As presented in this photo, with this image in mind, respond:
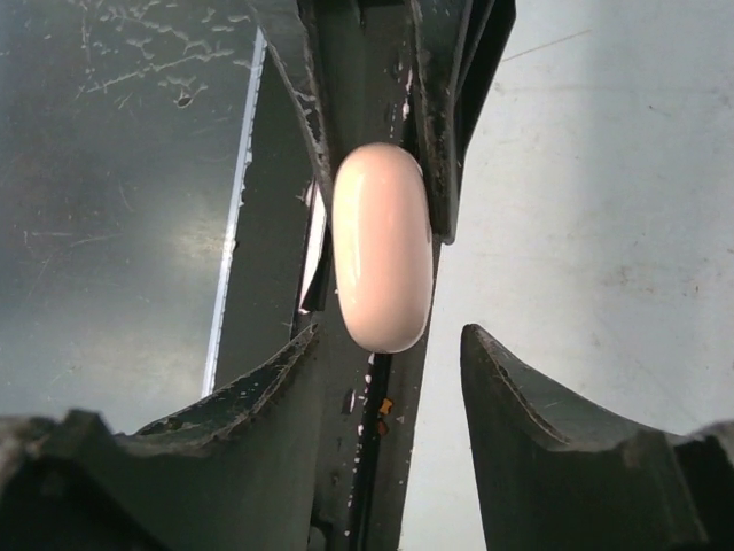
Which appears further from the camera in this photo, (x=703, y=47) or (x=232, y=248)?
(x=232, y=248)

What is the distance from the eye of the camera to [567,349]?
0.278m

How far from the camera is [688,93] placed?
0.264m

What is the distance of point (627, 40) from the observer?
278mm

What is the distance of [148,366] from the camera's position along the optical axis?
1.279 feet

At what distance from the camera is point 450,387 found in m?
0.303

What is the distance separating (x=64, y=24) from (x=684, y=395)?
0.567 meters

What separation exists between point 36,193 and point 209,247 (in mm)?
200

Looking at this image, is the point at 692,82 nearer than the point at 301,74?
No

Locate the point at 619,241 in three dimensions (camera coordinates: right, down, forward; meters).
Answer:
(0.144, -0.019, 0.272)

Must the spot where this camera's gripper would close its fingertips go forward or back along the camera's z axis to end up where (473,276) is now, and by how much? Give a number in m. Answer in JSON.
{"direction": "forward", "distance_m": 0.154}

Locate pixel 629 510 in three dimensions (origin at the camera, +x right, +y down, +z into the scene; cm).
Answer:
(2.6, 2.3, 4.6)

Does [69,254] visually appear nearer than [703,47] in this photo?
No

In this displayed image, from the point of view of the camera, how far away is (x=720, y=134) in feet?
0.841

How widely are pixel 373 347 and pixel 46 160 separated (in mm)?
452

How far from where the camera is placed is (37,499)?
36 mm

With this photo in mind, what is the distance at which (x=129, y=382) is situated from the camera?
1.299ft

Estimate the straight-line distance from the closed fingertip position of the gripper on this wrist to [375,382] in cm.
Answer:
18.2

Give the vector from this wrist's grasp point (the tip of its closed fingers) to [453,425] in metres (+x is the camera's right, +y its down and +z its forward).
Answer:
(0.046, 0.074, 0.152)

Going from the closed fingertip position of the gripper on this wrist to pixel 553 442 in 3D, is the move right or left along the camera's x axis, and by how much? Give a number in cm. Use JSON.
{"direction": "right", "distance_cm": 1.7}

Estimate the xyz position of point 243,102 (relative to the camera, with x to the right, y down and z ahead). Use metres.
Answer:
(-0.092, -0.129, 0.374)

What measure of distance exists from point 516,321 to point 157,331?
0.882 ft

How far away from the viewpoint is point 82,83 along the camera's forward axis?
0.443 meters

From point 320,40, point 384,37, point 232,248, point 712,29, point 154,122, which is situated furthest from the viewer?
point 154,122

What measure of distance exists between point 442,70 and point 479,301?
0.205m

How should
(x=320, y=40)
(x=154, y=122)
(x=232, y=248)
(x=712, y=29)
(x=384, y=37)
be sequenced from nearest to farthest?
(x=320, y=40) < (x=712, y=29) < (x=384, y=37) < (x=232, y=248) < (x=154, y=122)

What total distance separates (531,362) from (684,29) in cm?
20.8
